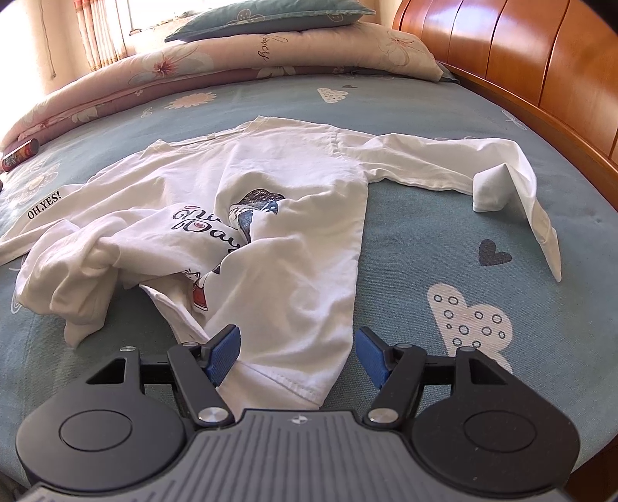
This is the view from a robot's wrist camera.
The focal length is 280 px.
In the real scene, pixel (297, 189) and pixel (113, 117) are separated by 0.882 m, point to point.
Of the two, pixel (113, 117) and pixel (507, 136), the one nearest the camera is pixel (507, 136).
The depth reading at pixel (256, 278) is 0.179 m.
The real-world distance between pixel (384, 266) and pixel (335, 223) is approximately 0.059 m.
